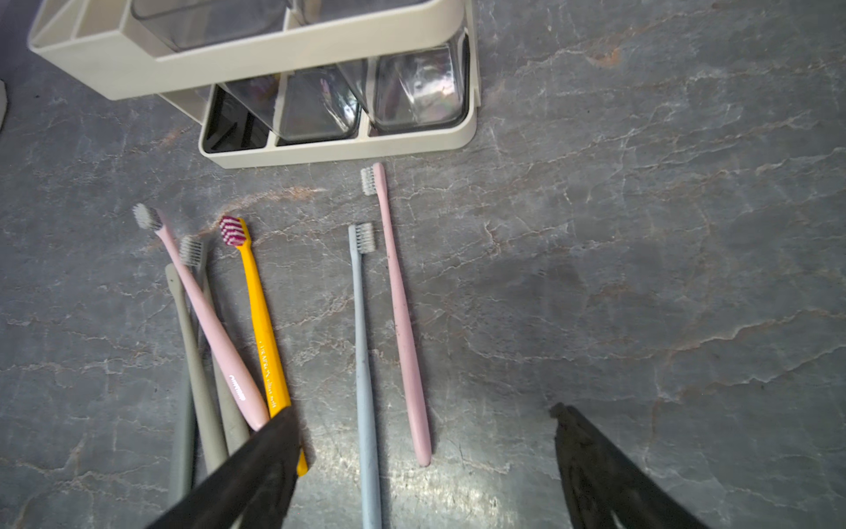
end effector centering move for the light-blue toothbrush at (362, 245) (centimetres; positive means right and up): -4.5, +0.3
the matte pink plastic toothbrush at (239, 381) lateral side vs the fingertips: left
the matte pink plastic toothbrush at (239, 381) along-axis offset from fingertips (centimetres): 8.2
TCP to the light-blue toothbrush at (362, 245) along tool axis (centimetres): 12.5
